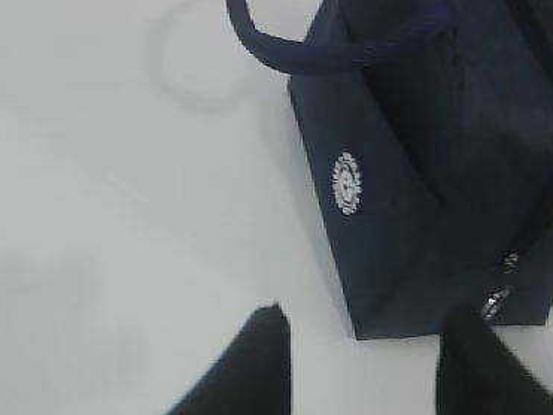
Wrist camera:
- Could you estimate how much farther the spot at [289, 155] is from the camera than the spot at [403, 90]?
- 0.158 metres
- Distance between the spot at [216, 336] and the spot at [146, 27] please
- 0.248 metres
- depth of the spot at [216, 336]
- 0.396 metres
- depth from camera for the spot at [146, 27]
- 0.533 metres
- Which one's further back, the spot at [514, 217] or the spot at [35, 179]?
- the spot at [35, 179]
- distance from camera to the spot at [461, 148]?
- 0.285 metres
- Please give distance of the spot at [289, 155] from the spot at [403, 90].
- 0.166 metres
